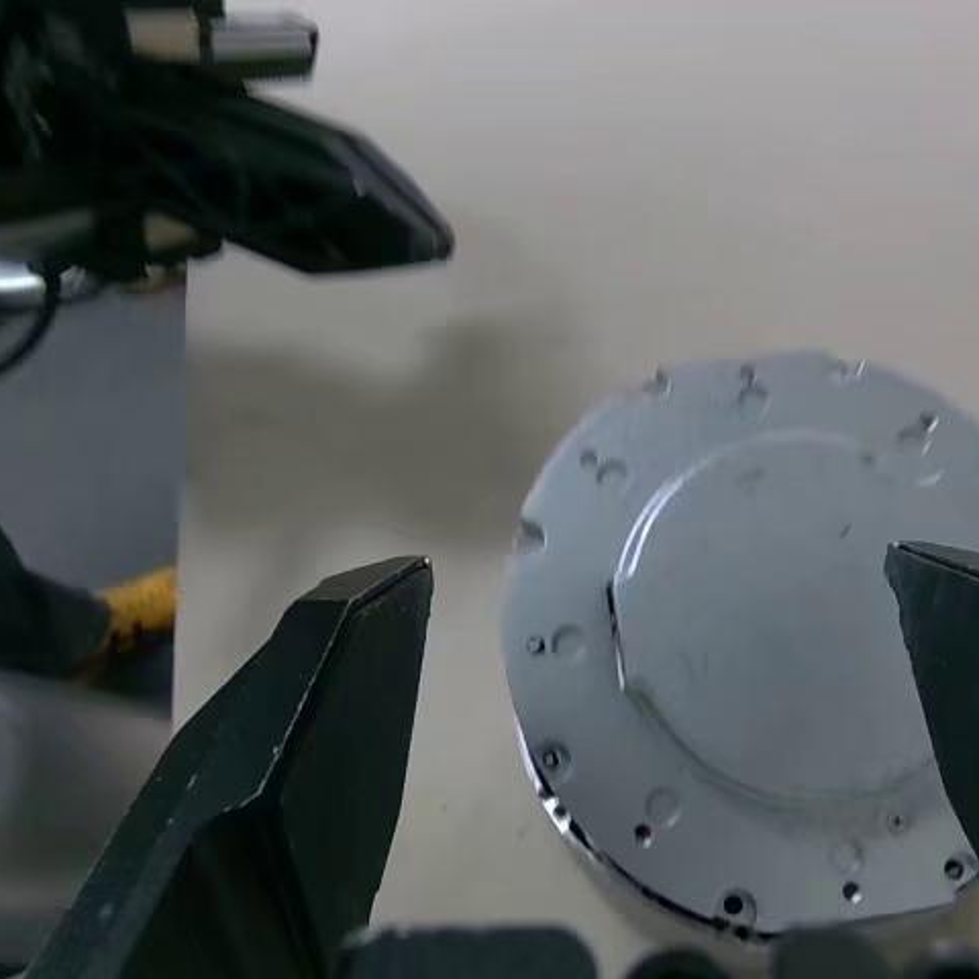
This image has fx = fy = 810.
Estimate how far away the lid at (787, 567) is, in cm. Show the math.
Real size ≈ 8.5 cm
Edge pixels: (686, 915), (849, 359)
Apparent size = sqrt((849 - 686)^2 + (915 - 359)^2) = 579 px
Depth = focal length * real size / apparent size = 810 * 8.5 / 579 = 11.9 cm
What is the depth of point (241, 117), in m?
0.154
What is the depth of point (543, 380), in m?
0.224
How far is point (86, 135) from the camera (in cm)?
15.8
